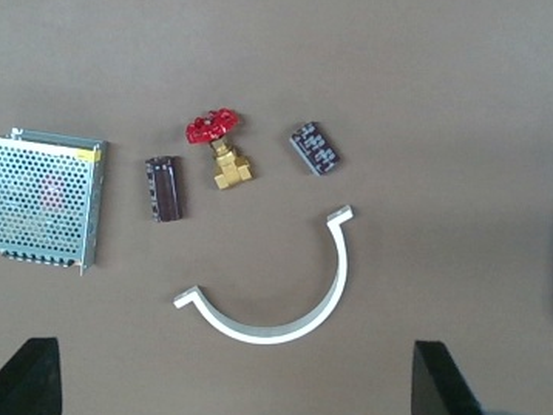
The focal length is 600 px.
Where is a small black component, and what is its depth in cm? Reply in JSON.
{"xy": [161, 170], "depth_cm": 58.5}
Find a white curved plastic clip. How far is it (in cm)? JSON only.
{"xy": [254, 334], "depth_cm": 60.6}
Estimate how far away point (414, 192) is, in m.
0.600
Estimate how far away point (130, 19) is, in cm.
59.1
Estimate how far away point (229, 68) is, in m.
0.593
